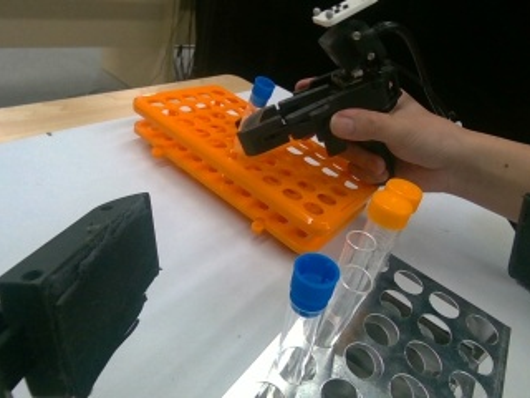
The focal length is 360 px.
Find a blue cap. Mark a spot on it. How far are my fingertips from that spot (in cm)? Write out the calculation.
Where the fingertips would meet: pixel (325, 222), depth ≈ 11.4 cm
Blue cap: pixel (315, 272), depth ≈ 13.1 cm
Forward = object depth − fingertip depth = 13.1 − 11.4 = 1.7 cm
Right of the fingertips ≈ -0.2 cm
Down from the fingertips ≈ 1.9 cm
Distance = √(forward² + right² + down²) = √(1.7² + (-0.2)² + 1.9²) = 2.6 cm
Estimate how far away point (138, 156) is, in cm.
37.1
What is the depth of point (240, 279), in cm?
28.1
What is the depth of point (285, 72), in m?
1.369
